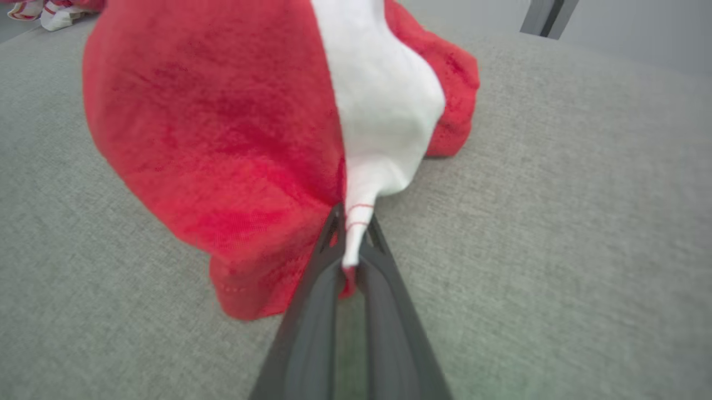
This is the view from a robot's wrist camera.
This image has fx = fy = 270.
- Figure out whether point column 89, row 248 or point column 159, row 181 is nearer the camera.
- Pretty sure it's point column 159, row 181.
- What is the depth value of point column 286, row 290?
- About 92 mm from the camera.
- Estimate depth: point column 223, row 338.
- That's 89 mm.
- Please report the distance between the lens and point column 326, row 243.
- Roughly 84 mm.
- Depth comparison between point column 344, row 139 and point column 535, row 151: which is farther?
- Point column 535, row 151 is more distant.
